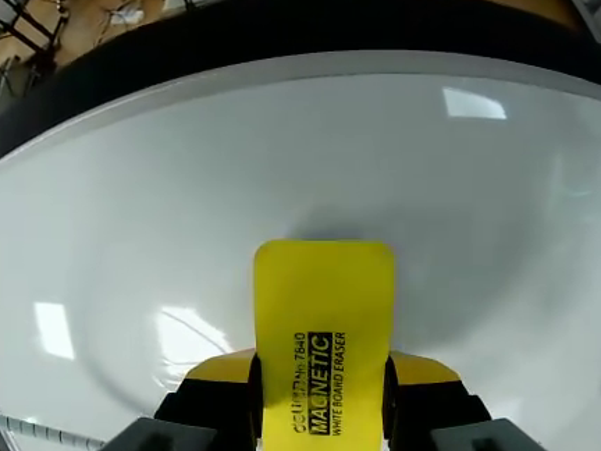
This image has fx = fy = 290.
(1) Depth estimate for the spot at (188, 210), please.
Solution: roughly 13.5 cm
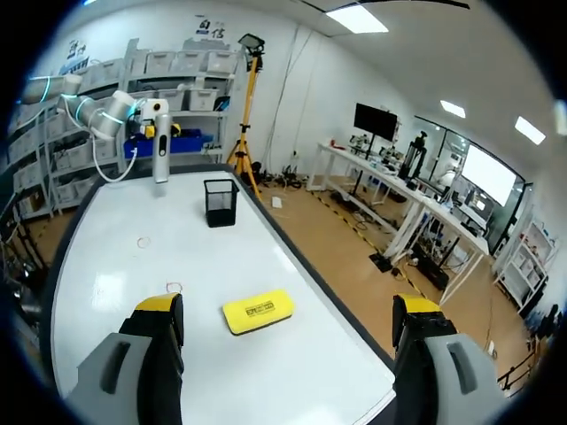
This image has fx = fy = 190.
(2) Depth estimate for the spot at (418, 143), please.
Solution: roughly 305.3 cm
